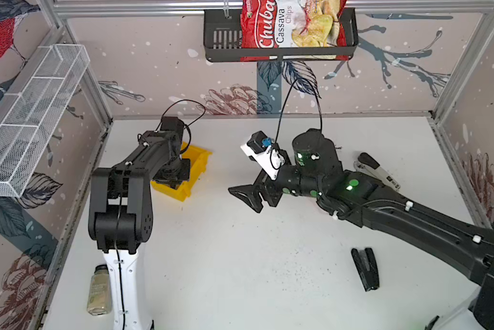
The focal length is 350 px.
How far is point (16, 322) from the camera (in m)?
0.811
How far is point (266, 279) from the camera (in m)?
0.874
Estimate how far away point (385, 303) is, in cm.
84.6
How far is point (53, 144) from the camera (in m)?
0.981
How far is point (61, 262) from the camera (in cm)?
95.8
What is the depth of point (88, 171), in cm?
115.1
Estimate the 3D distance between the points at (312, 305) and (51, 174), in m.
0.780
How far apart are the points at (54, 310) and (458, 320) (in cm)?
85.9
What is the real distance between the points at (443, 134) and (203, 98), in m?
0.859
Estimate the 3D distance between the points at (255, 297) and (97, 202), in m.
0.482
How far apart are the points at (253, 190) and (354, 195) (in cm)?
18.7
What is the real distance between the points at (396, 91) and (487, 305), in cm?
87.8
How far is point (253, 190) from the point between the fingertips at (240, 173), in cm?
10.3
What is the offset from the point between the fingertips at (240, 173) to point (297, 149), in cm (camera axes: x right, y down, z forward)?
10.4, -5.4, -15.8
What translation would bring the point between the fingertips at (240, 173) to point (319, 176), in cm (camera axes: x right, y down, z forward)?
14.1, -0.8, -16.0
